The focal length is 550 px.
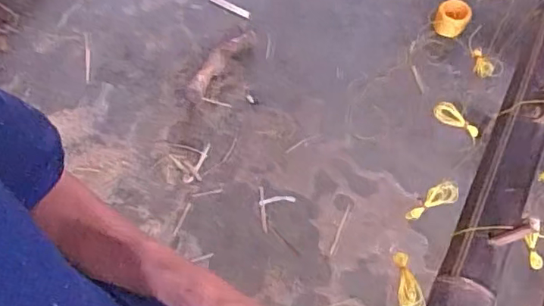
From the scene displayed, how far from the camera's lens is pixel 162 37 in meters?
1.779

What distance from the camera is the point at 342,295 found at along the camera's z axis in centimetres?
139.1

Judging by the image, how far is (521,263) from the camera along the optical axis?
1078mm

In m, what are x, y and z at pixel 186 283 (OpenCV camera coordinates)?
(-0.064, 0.098, 0.409)

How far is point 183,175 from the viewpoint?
153.8 centimetres

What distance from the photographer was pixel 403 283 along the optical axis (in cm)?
76.7

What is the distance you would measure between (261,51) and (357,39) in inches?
12.84

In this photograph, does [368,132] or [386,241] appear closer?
[386,241]

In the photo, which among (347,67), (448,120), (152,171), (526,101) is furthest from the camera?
(347,67)

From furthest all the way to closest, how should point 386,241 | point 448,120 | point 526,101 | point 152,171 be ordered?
1. point 152,171
2. point 386,241
3. point 448,120
4. point 526,101

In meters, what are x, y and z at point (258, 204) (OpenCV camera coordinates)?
(-0.036, 0.143, 1.499)

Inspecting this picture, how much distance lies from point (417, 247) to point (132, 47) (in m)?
1.066

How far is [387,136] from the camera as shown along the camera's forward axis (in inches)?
63.59

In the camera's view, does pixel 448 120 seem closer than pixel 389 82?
Yes

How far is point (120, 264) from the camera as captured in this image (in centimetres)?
41.5

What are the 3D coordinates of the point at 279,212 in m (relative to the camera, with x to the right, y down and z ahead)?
(0.022, 0.162, 1.484)

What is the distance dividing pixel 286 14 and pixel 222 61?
0.288m

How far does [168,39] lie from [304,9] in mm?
456

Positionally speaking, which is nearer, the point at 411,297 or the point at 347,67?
the point at 411,297

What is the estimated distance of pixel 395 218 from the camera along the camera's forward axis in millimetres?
1440

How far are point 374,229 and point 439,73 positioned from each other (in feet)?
1.812

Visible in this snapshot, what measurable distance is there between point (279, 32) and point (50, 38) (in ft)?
2.421

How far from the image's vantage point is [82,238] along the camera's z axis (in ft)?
1.378
